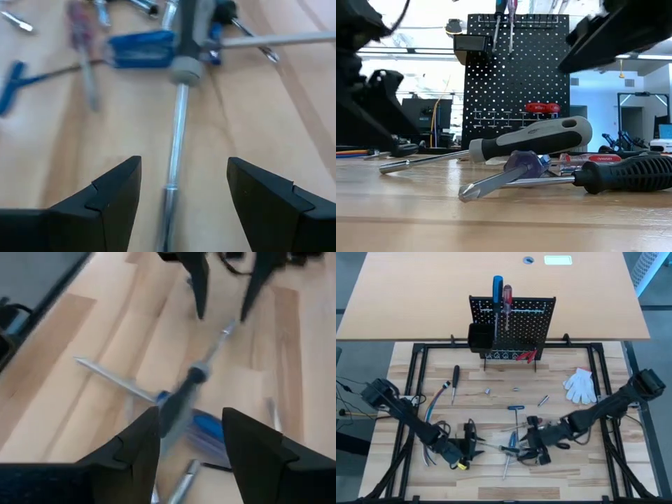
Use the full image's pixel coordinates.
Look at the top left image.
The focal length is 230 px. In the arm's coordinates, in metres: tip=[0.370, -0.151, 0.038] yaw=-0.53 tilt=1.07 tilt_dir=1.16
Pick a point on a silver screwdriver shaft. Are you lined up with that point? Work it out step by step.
Silver screwdriver shaft: pixel (172, 175)
Where the gripper would land, going straight down: (193, 194)
Offset right in the image ~ -0.012 m
Offset up in the image ~ 0.010 m
Image right, in the arm's axes = (cos(yaw), sin(yaw)) = (cos(-0.53), sin(-0.53)) = (0.863, -0.506)
Image up, in the arm's axes = (-sin(yaw), cos(yaw)) = (0.506, 0.863)
Move = offset right * image right + offset up * image up = -0.012 * (0.863, -0.506) + 0.010 * (0.506, 0.863) = (-0.005, 0.015) m
New position = tip + move = (0.370, -0.151) + (-0.005, 0.015) = (0.365, -0.136) m
Length of the move = sqrt((-0.005)**2 + 0.015**2) = 0.016 m
Lined up (within 0.02 m)? 0.016 < 0.02, so yes
